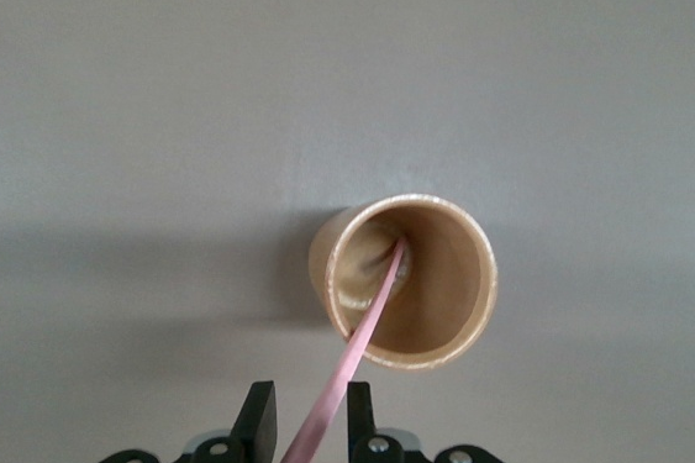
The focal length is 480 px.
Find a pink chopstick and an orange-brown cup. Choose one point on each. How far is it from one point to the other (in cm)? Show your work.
Pink chopstick: at (362, 340), depth ≈ 18.9 cm
Orange-brown cup: at (446, 305), depth ≈ 25.1 cm
Gap in the image plane ≈ 4.7 cm
Depth gap = 25.1 - 18.9 = 6.2 cm
Distance = sqrt(gap in the image plane^2 + depth gap^2) = sqrt(4.7^2 + 6.2^2) = 7.8 cm
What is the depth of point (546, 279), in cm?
35.5
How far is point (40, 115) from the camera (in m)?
0.309
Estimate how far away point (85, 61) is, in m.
0.312
